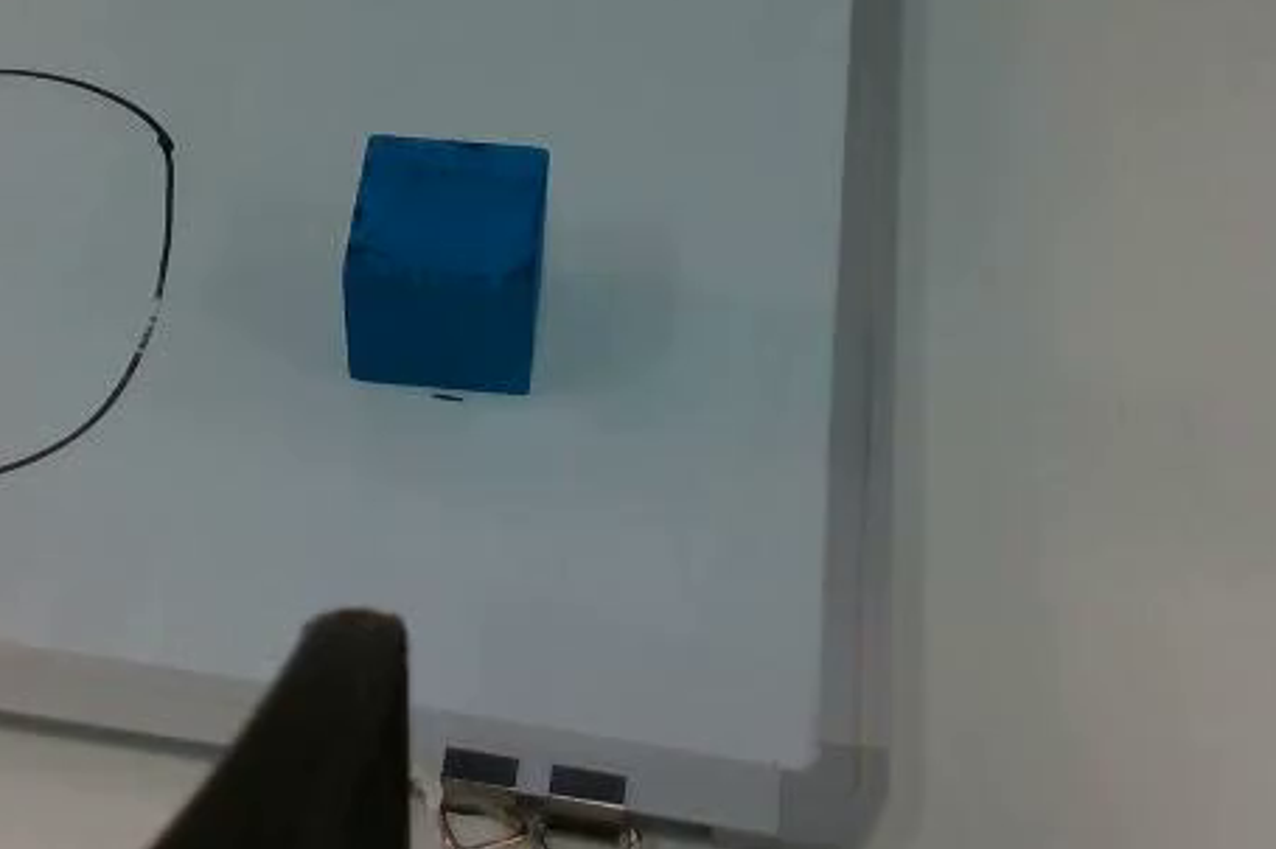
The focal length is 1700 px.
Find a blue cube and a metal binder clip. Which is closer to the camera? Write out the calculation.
Blue cube: at (450, 264), depth: about 43.1 cm
Metal binder clip: at (539, 833), depth: about 38.9 cm
Compare the depths: 38.9 < 43.1
Answer: metal binder clip
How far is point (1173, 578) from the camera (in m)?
0.435
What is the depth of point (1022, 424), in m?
0.465
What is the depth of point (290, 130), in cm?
53.5
